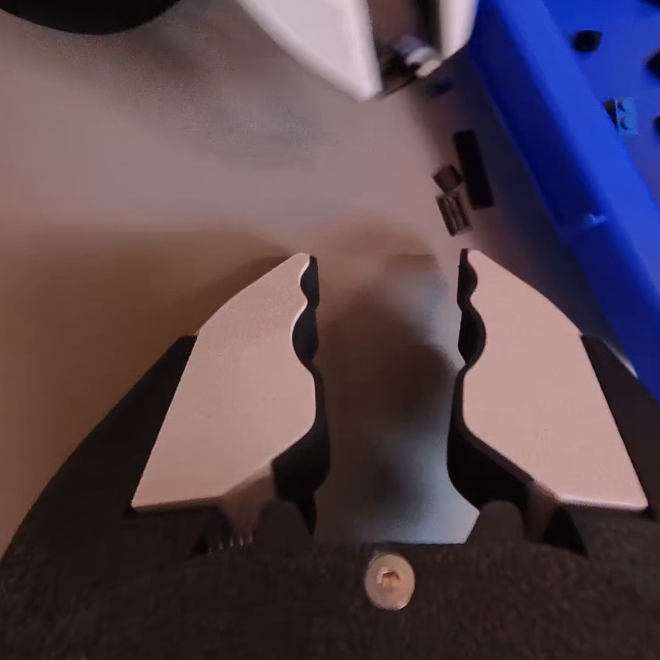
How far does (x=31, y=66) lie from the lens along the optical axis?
177mm

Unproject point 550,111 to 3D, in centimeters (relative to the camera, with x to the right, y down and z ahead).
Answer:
(6.3, -6.2, 10.5)

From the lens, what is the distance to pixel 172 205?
16.7 cm

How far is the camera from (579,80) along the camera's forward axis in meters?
0.103

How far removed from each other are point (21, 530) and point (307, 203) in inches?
4.93

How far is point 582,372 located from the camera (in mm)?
78

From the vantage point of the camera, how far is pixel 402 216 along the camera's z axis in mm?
157

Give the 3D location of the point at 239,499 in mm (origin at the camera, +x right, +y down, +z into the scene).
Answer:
(-12, 24, 69)

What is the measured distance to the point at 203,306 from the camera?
0.163 meters

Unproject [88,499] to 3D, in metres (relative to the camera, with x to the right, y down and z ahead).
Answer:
(-0.034, 0.024, 0.071)

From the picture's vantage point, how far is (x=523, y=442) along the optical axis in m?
0.068

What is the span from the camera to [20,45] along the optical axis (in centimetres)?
17.8

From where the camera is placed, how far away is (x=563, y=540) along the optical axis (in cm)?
6.1
